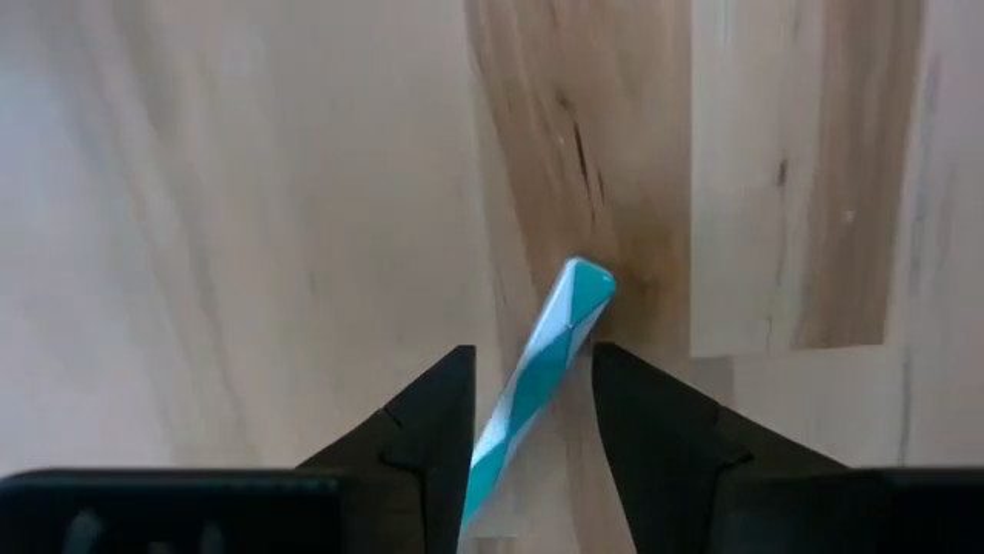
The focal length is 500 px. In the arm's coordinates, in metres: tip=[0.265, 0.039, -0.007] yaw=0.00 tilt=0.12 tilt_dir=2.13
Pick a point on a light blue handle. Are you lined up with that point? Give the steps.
Light blue handle: at (561, 314)
Where the gripper would land: (541, 368)
Gap right in the picture: about 0.003 m
Gap up in the picture: about 0.015 m
Picture right, in the arm's axes = (cos(yaw), sin(yaw)) = (cos(0.00), sin(0.00)) = (1.000, 0.000)
Picture up, in the arm's axes = (-sin(yaw), cos(yaw)) = (0.000, 1.000)
Move = gap right * picture right + gap up * picture up = 0.003 * (1.000, 0.000) + 0.015 * (0.000, 1.000) = (0.003, 0.015) m
New position = tip + move = (0.265, 0.039) + (0.003, 0.015) = (0.268, 0.054) m
Length of the move = sqrt(0.003^2 + 0.015^2) = 0.015 m
Lined up (within 0.02 m)? 0.015 < 0.02, so yes
